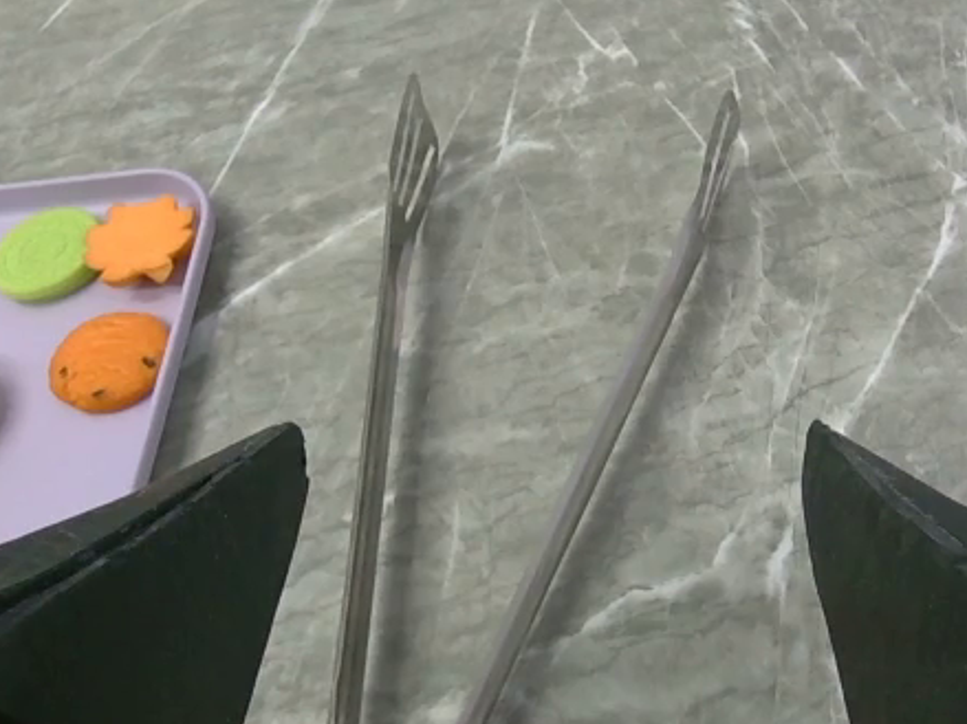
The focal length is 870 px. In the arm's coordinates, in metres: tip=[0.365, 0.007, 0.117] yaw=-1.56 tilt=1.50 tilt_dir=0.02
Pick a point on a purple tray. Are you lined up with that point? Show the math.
Purple tray: at (45, 463)
Spot straight below the gripper: (611, 643)
Gap right in the picture ~ -0.187 m
Gap up in the picture ~ 0.061 m
Picture right, in the arm's axes = (cos(yaw), sin(yaw)) = (cos(-1.56), sin(-1.56)) = (0.011, -1.000)
Picture up, in the arm's axes = (-sin(yaw), cos(yaw)) = (1.000, 0.011)
Move = gap right * picture right + gap up * picture up = -0.187 * (0.011, -1.000) + 0.061 * (1.000, 0.011) = (0.059, 0.188) m
Goal = tip + move = (0.365, 0.007) + (0.059, 0.188) = (0.424, 0.195) m
Distance to move = sqrt(0.059**2 + 0.188**2) = 0.197 m
Lined up (within 0.02 m)? 0.197 >= 0.02, so no
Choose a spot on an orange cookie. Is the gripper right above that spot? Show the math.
Orange cookie: at (104, 368)
Spot straight below the gripper: (611, 643)
Gap right in the picture ~ -0.173 m
Gap up in the picture ~ 0.093 m
Picture right, in the arm's axes = (cos(yaw), sin(yaw)) = (cos(-1.56), sin(-1.56)) = (0.011, -1.000)
Picture up, in the arm's axes = (-sin(yaw), cos(yaw)) = (1.000, 0.011)
Move = gap right * picture right + gap up * picture up = -0.173 * (0.011, -1.000) + 0.093 * (1.000, 0.011) = (0.091, 0.174) m
Goal = tip + move = (0.365, 0.007) + (0.091, 0.174) = (0.456, 0.181) m
Distance to move = sqrt(0.091**2 + 0.174**2) = 0.196 m
Lined up (within 0.02 m)? 0.196 >= 0.02, so no
